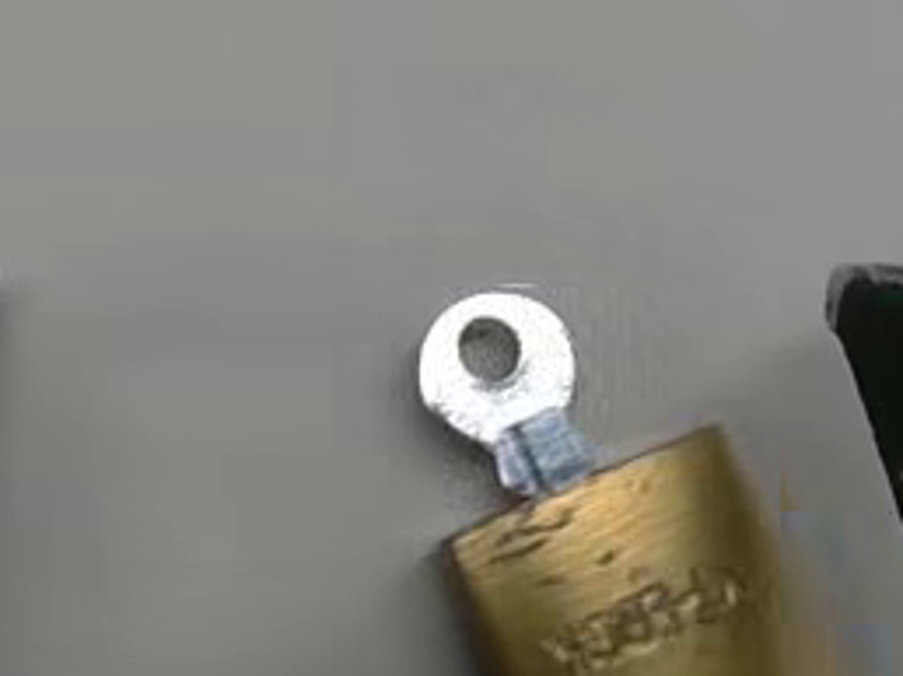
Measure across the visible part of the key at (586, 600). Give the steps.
Real size ≈ 2.2 cm
Edge pixels: (478, 643), (769, 529)
Size in the image = √((769 - 478)² + (643 - 529)²) = 313 px
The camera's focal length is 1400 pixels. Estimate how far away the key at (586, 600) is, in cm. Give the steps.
Depth = focal length × real size / size in the image = 1400 × 2.2 / 313 = 9.8 cm
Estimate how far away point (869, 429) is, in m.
0.106
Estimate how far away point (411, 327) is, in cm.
10.7
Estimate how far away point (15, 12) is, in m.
0.113
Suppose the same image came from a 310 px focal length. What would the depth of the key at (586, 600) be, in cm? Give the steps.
Depth = focal length × real size / size in the image = 310 × 2.2 / 313 = 2.2 cm
